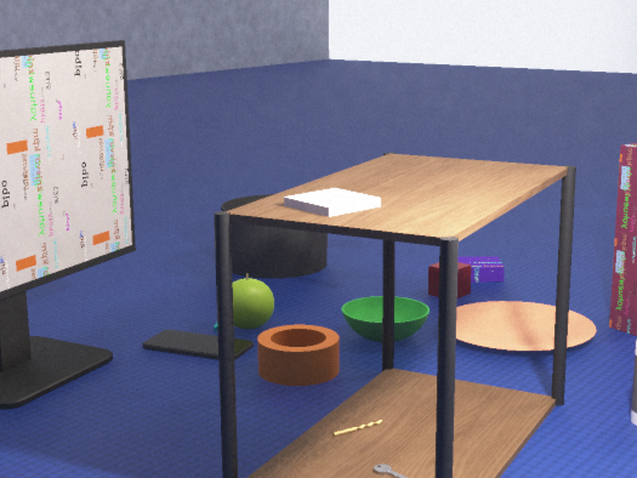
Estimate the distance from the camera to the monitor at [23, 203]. 4.6 feet
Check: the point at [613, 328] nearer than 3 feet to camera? nope
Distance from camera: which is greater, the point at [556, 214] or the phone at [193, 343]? the point at [556, 214]
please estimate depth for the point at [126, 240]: 5.3 feet
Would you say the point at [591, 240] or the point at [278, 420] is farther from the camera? the point at [591, 240]
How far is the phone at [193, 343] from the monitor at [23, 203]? 1.0 feet
